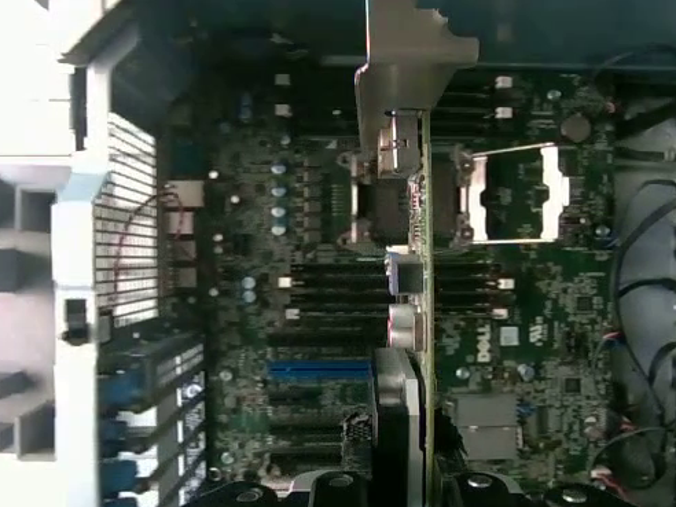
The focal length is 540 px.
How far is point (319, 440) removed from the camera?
375 millimetres

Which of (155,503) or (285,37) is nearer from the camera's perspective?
(155,503)

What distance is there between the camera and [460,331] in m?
0.373

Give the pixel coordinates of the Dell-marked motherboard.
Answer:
(542, 329)

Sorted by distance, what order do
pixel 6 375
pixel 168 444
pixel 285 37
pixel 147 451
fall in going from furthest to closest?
pixel 6 375, pixel 285 37, pixel 168 444, pixel 147 451

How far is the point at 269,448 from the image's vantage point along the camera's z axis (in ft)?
1.238

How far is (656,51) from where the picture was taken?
334 millimetres

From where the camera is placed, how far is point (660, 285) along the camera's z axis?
0.377 metres

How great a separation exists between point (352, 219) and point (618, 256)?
7.26 inches

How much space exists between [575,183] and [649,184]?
0.060 m

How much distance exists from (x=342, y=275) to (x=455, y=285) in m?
0.078

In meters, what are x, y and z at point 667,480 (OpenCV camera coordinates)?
(0.229, 0.158, 0.352)

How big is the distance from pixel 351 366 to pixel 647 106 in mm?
286

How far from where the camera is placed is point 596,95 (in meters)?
0.371

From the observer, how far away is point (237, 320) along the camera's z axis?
0.380 m

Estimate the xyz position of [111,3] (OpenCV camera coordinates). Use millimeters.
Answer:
(-94, -104, 235)

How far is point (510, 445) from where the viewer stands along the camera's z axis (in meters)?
0.365

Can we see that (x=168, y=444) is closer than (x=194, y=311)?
Yes
